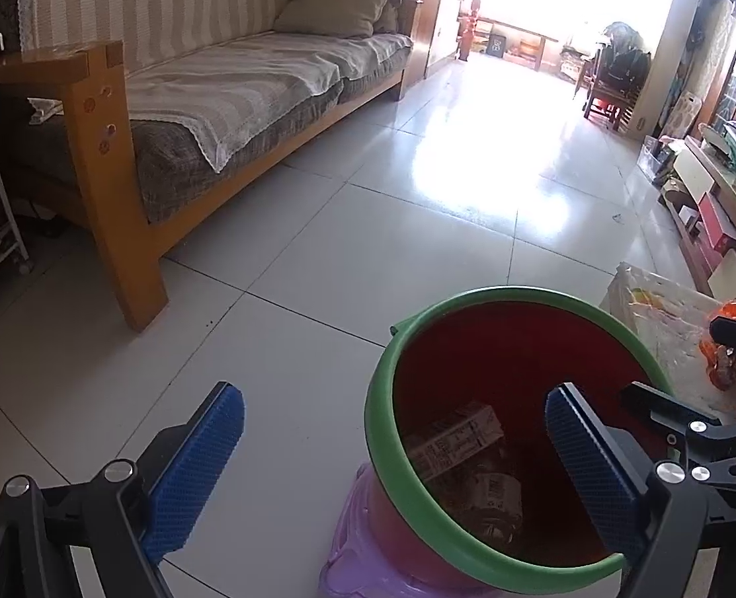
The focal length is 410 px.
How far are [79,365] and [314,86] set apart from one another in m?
0.944

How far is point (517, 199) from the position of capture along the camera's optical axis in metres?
1.417

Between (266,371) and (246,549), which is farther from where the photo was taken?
(266,371)

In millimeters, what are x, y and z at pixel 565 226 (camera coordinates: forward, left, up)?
(1338, -717, 261)

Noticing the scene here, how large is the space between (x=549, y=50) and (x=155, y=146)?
458.1cm

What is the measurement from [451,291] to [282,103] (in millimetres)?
648

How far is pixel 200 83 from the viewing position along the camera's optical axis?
86.7 centimetres

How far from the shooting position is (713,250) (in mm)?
1091

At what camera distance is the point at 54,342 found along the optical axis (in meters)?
0.728

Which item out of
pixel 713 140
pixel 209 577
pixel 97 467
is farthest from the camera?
pixel 713 140

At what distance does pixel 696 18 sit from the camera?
165.7 cm

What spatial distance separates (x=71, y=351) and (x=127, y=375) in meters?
0.173

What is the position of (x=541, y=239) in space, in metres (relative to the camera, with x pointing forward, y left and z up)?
(1.253, -0.573, 0.195)

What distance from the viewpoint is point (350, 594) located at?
0.480 meters

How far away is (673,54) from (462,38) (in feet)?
6.431

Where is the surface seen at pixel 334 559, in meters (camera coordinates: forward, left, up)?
(0.491, 0.054, -0.370)

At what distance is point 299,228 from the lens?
111.8cm

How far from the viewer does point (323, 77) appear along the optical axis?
1081 millimetres

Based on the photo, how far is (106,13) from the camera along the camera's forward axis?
761 millimetres

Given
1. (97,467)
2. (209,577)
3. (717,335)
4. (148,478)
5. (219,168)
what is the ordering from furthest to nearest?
1. (219,168)
2. (97,467)
3. (209,577)
4. (717,335)
5. (148,478)

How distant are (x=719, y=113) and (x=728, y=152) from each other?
57.0 centimetres

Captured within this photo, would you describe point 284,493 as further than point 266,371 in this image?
No

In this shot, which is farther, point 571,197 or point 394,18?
point 394,18
